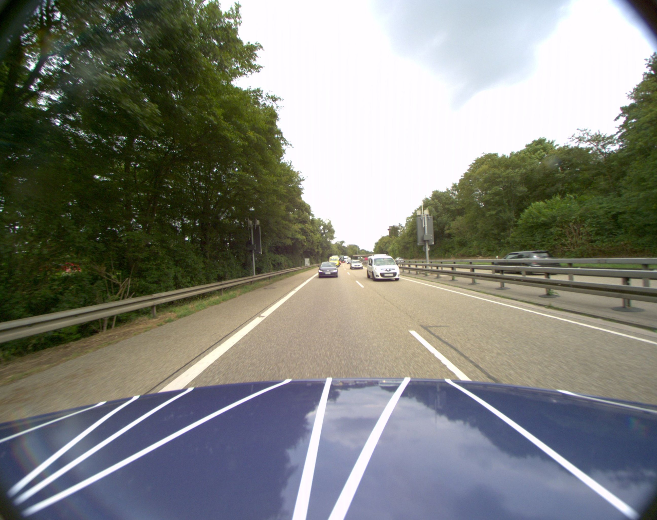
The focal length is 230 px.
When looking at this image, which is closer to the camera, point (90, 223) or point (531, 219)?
point (90, 223)

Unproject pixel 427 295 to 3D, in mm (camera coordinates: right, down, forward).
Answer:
(4318, 1449, 10171)

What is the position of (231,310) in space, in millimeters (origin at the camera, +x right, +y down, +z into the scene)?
(-3476, 1707, 8168)

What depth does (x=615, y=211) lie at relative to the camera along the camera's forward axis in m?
20.5

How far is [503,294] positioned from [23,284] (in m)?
14.8

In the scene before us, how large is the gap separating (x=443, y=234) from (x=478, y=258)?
15.2 metres

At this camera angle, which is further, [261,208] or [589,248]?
[589,248]

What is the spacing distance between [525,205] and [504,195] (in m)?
7.12

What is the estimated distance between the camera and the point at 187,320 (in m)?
6.99

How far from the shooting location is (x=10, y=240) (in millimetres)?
5164

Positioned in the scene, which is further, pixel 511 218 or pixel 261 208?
pixel 511 218

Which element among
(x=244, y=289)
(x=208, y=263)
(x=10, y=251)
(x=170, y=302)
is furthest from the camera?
(x=208, y=263)

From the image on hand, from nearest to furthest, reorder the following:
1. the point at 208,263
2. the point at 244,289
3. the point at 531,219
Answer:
the point at 244,289
the point at 208,263
the point at 531,219

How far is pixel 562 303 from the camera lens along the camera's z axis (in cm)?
706

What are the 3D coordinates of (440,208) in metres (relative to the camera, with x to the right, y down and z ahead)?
(24.47, -11.95, 50.97)

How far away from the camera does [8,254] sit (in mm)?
5275

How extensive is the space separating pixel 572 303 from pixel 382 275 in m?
10.6

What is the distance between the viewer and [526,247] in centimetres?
3036

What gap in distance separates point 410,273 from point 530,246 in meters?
19.1

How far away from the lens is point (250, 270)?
67.0 ft

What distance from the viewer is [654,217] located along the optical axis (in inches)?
661

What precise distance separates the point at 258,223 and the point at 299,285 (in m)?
7.63

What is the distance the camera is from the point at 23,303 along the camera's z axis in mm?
5557
